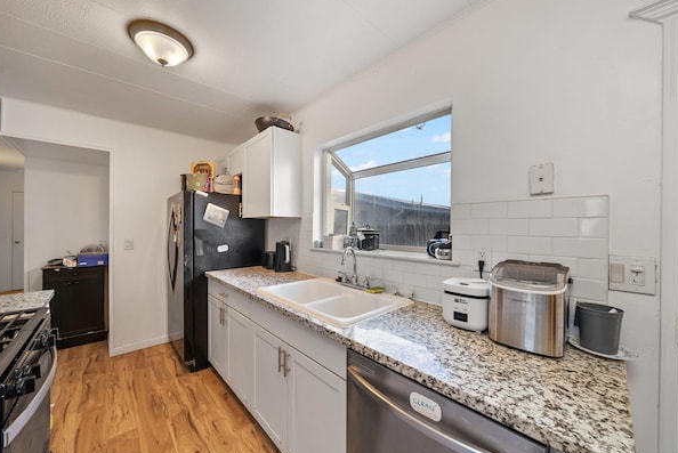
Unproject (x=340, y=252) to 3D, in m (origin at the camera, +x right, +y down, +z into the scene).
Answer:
(0.01, 0.20, 2.03)

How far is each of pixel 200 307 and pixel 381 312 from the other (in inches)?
70.9

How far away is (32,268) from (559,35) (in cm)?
481

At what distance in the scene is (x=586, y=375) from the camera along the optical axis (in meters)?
0.76

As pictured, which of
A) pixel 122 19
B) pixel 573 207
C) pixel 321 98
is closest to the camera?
pixel 573 207

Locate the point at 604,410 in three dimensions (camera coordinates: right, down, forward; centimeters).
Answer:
(61, 42, 61)

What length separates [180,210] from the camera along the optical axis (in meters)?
2.37

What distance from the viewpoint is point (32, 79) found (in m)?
1.85

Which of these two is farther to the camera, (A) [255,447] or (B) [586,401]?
(A) [255,447]

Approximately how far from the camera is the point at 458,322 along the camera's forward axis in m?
1.08

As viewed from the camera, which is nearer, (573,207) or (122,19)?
(573,207)

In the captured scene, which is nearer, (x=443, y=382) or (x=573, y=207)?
(x=443, y=382)

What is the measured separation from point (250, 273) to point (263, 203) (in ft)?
2.05

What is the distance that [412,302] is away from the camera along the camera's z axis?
1.45 metres

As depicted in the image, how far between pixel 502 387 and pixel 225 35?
2.03m

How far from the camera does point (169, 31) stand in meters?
1.44

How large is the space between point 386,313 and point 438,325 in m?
0.25

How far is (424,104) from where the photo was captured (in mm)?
1534

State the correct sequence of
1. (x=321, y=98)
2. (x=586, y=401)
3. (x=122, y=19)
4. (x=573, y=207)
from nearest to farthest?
(x=586, y=401) → (x=573, y=207) → (x=122, y=19) → (x=321, y=98)

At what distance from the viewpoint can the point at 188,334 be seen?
2.34 meters

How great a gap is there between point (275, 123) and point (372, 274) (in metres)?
1.55

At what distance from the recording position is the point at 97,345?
2.83m

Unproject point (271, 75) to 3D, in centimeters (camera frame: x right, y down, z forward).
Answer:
(-50, -110, 191)
